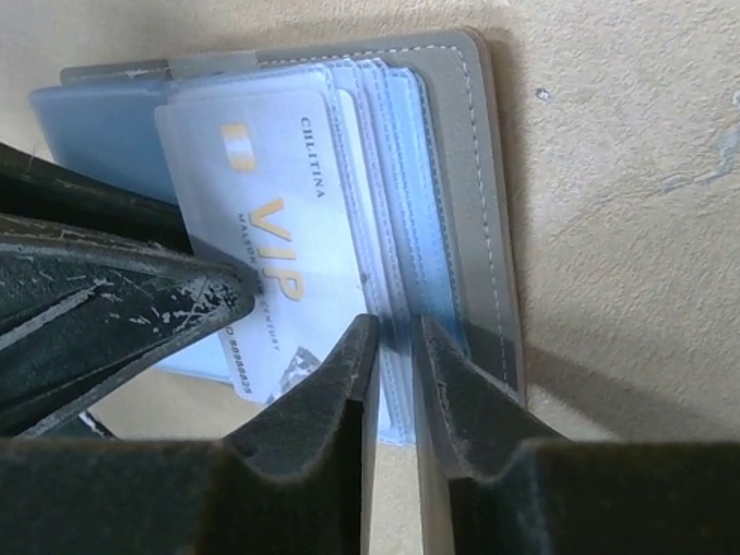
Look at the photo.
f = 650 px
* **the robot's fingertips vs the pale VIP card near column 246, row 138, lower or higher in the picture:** lower
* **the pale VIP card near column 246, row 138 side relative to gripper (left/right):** left
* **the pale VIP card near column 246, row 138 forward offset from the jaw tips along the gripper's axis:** 0.033 m
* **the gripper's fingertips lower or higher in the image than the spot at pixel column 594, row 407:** higher
